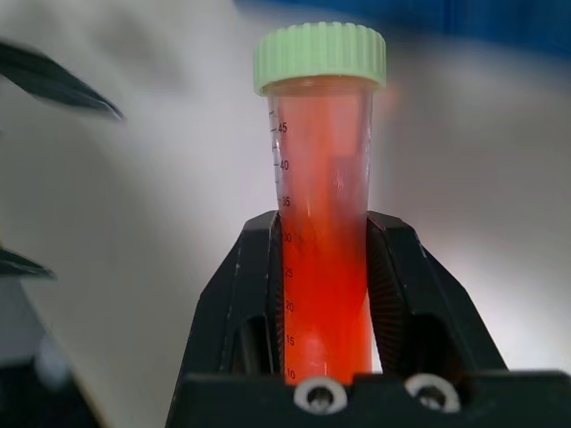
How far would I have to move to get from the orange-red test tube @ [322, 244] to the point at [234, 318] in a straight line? About 3.4 cm.
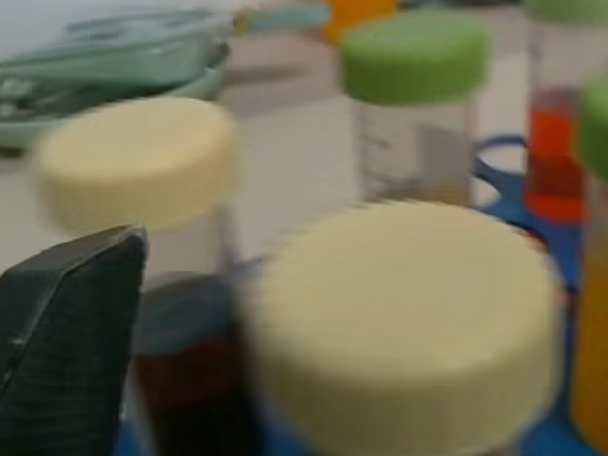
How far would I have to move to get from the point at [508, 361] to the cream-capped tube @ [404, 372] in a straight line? About 1.3 cm.
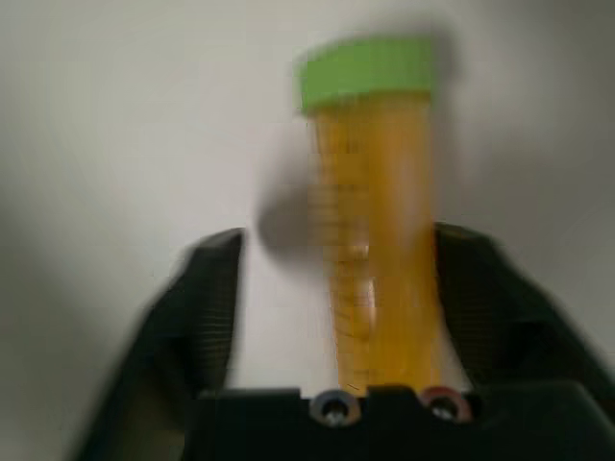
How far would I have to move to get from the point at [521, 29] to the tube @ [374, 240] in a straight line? About 7.0 cm.
